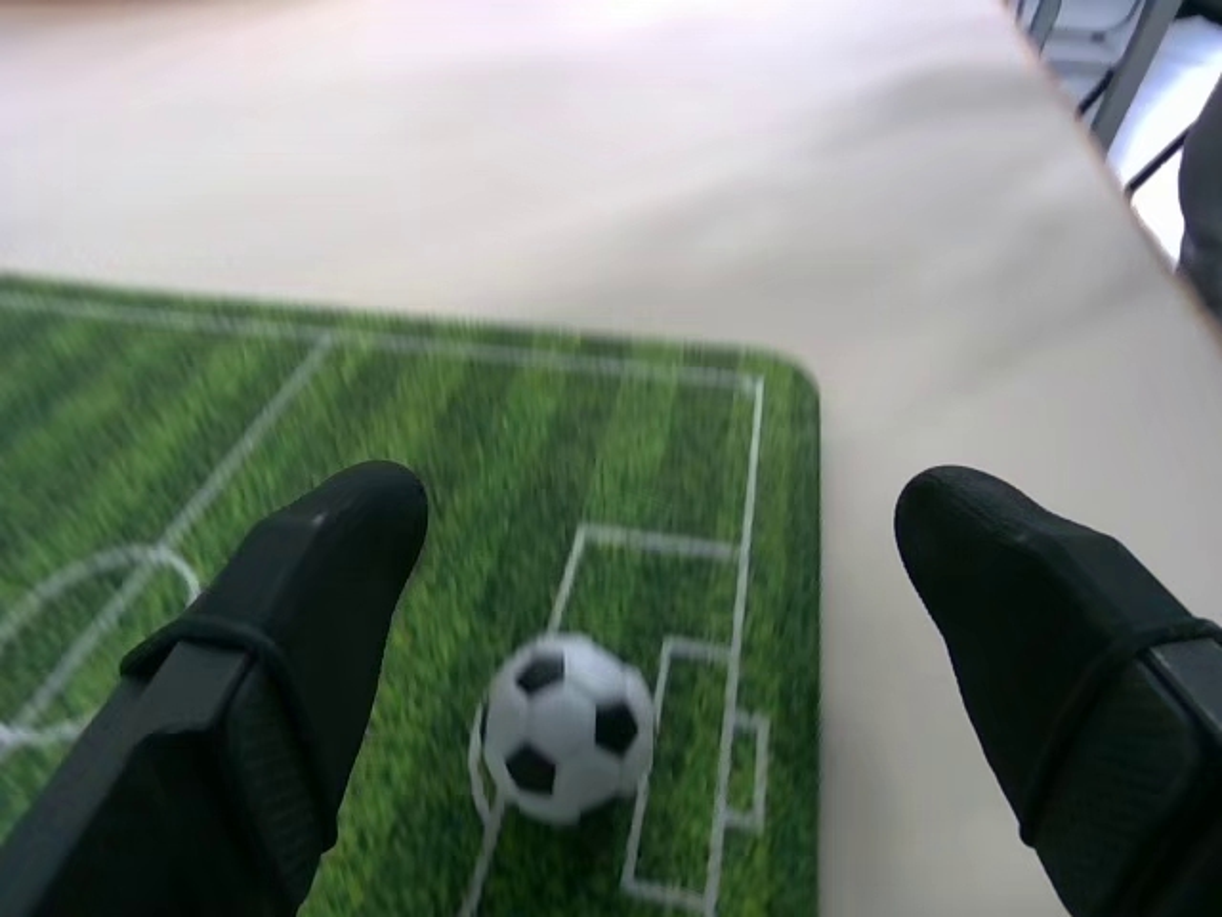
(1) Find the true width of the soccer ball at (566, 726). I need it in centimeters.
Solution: 2.3 centimeters
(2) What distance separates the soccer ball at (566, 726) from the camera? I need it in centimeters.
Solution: 9.6 centimeters
